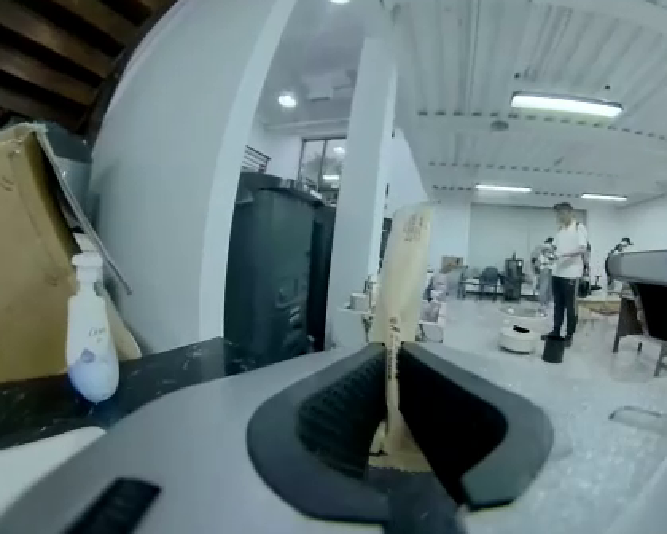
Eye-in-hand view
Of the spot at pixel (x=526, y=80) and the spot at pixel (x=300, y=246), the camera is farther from the spot at pixel (x=526, y=80).
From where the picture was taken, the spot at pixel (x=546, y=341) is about 1.94 m away.
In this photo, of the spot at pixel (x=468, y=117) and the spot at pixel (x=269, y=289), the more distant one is the spot at pixel (x=468, y=117).
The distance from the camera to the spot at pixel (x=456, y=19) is 1.11 m.
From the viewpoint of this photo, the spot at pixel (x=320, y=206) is 1.45 m away.
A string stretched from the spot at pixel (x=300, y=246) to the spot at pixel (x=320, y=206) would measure 0.34 m.
